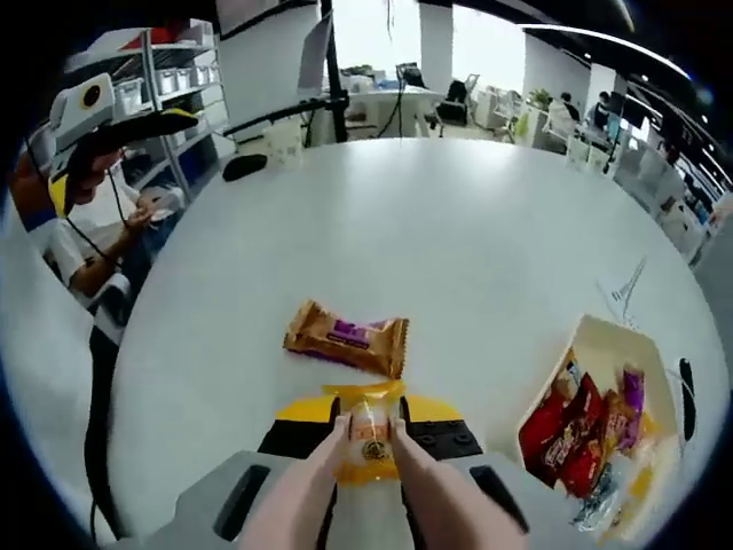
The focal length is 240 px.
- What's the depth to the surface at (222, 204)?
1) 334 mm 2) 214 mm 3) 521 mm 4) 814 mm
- 1
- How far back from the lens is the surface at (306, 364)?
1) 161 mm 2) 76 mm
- 1
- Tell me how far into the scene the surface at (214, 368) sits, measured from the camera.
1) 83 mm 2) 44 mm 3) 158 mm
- 3
